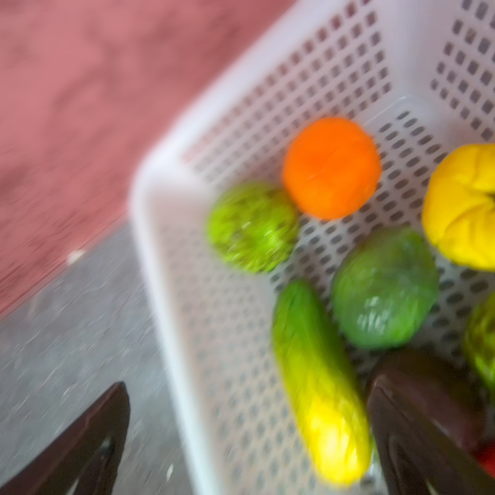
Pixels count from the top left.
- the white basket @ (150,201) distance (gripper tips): 166 mm
